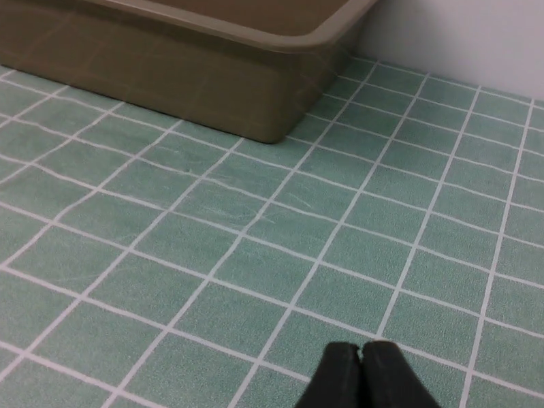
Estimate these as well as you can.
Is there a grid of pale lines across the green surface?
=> Yes, there is.
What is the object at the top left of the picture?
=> It is a brown, open-topped bin or tub with rounded corners.
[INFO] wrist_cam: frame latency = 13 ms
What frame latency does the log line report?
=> The log line reports a frame latency of 13 ms.
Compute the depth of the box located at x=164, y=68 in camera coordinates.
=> 43.4 centimeters.
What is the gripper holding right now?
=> Nothing.
